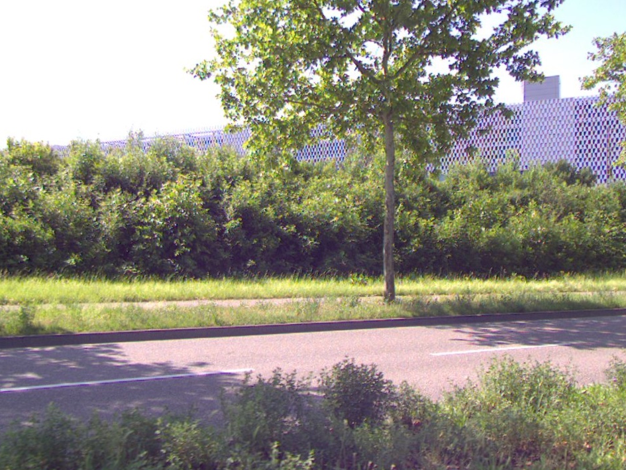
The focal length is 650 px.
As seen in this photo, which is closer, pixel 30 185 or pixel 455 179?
pixel 30 185

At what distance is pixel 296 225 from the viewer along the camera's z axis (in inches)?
1125

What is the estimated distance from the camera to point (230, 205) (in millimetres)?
26726

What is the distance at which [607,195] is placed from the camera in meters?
42.0

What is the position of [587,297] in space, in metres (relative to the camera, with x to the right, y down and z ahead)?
(6.82, 1.52, 16.98)

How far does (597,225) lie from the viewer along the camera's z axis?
128 ft

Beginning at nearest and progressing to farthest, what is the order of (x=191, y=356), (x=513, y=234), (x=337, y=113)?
(x=191, y=356)
(x=337, y=113)
(x=513, y=234)

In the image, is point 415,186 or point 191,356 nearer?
point 191,356

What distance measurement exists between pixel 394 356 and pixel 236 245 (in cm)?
1803

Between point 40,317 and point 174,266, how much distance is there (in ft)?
38.9

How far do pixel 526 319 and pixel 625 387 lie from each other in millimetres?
8099

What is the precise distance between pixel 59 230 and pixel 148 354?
626 inches

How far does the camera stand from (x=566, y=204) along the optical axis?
135 ft

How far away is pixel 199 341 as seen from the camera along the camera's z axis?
9.74 metres

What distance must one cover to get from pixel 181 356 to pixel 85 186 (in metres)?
19.5

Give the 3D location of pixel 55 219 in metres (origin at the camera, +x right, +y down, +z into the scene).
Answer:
(-9.15, -0.54, 22.47)

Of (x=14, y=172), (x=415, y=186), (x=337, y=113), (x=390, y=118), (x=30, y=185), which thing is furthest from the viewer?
(x=415, y=186)

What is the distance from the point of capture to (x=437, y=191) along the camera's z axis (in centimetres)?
3755

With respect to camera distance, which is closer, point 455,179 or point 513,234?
point 513,234

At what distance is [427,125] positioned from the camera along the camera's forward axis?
18.9m

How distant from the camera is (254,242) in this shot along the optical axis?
26785 mm

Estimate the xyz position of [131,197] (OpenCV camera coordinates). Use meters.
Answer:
(-7.11, -1.41, 24.91)

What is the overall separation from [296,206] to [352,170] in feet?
26.2
